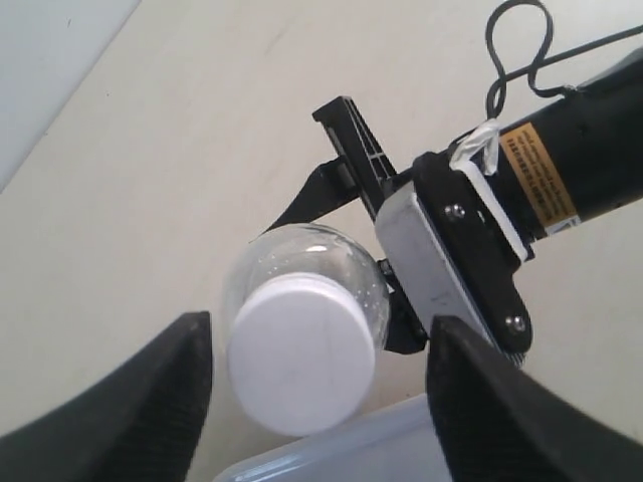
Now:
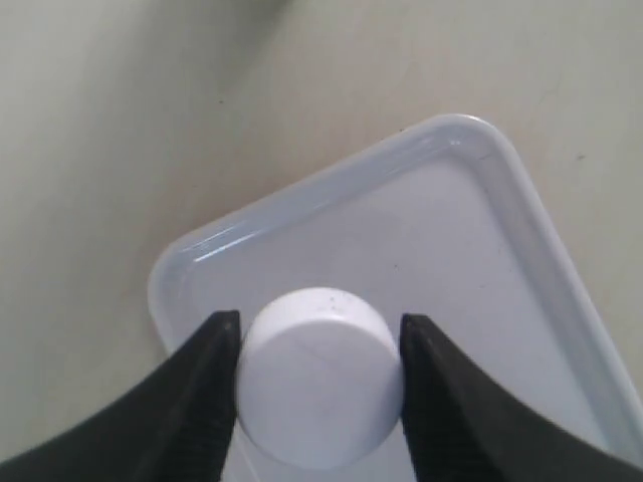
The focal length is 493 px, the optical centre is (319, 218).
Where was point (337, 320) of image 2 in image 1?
moved
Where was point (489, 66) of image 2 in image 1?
hidden
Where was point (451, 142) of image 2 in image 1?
hidden
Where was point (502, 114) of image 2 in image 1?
hidden
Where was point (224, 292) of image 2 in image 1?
out of view
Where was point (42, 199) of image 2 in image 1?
hidden
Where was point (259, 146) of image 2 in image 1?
hidden
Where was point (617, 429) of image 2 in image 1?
out of view
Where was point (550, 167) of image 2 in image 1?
hidden
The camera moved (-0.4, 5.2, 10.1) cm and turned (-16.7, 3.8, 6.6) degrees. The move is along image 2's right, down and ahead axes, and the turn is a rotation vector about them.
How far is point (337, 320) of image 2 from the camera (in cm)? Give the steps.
Match in image 1: it moved, so can't triangulate
Estimated depth ≈ 10.2 cm
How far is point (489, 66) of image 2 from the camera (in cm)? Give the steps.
Match in image 1: hidden, so can't triangulate
Estimated depth ≈ 25.0 cm
